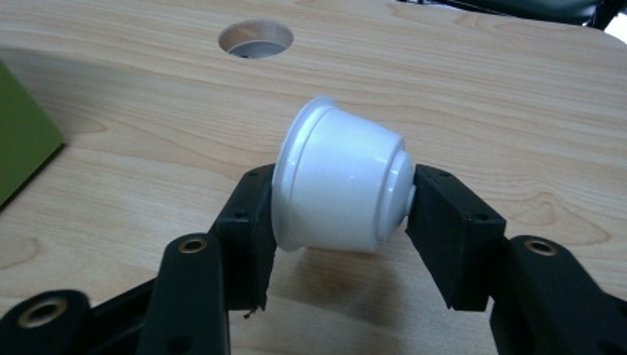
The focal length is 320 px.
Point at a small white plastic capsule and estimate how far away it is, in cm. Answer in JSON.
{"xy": [340, 184], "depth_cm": 8.0}
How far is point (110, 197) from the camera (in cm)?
13.5
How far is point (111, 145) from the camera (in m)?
0.153
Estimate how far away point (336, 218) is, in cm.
8.2
